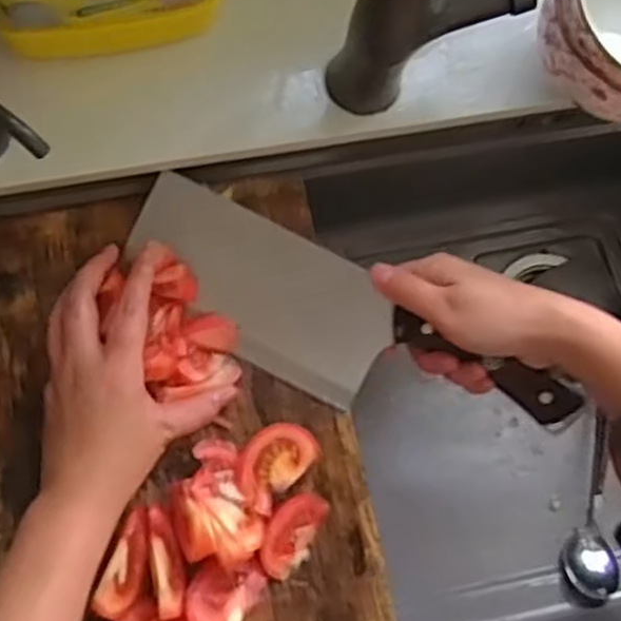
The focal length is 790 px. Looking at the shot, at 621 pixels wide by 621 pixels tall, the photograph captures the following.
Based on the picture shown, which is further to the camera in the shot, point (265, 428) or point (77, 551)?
point (265, 428)

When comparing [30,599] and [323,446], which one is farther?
[323,446]

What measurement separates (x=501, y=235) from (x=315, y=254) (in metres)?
0.29

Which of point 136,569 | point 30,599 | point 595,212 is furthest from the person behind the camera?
point 595,212

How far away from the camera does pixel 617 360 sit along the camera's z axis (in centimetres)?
44.8

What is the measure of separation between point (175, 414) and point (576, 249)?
1.427ft

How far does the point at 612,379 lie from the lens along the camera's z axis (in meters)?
0.45

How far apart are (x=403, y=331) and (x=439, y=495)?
0.27 m

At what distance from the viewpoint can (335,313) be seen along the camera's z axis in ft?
1.71

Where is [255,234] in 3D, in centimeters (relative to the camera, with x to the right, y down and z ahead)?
(-3.7, -5.1, 51.8)

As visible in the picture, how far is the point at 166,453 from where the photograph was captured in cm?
50.7

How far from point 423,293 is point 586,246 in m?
0.33

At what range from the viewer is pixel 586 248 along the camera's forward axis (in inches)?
29.72

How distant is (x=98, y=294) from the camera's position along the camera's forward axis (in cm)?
49.1

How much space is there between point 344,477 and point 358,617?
7.8 centimetres

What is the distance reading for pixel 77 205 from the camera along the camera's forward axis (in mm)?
535

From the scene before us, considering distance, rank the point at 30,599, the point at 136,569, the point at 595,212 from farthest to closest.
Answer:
the point at 595,212 > the point at 136,569 > the point at 30,599

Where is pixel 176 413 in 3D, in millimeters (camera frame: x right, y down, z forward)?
(-83, 60, 501)

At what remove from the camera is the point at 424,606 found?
74.4 cm

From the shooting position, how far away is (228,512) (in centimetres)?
49.2

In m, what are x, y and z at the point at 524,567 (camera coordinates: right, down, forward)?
(0.170, 0.200, 0.709)

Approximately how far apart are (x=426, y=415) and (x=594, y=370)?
286mm
